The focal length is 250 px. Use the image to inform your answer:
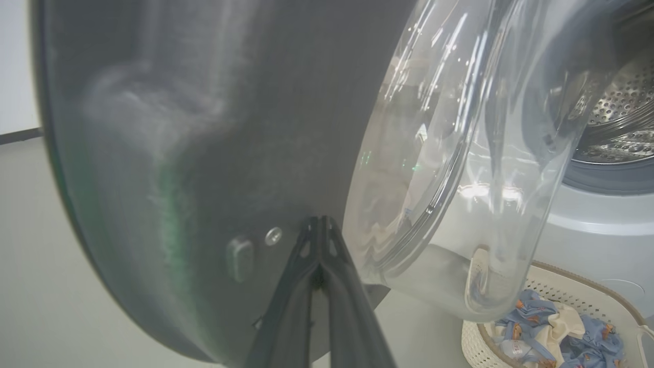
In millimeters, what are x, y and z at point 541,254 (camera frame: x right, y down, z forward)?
(442, 160, 507)

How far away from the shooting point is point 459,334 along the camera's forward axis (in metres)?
0.513

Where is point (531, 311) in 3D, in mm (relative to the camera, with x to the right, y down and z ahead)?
(395, 261, 471)

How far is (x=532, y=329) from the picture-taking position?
447 mm

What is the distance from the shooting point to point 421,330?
0.518m

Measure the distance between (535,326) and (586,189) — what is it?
265 mm

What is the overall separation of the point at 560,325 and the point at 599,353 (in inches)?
3.07

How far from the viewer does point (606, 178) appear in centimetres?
40.0

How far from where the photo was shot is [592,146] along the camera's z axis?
39.2 cm

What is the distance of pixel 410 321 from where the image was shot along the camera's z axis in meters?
0.531

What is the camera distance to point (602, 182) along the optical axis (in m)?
0.401

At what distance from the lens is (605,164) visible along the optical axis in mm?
397

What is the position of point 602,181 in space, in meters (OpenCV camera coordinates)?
(0.461, 0.007, 0.401)

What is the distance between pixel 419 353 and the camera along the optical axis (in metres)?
0.487

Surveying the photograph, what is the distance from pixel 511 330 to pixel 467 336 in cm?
9.9
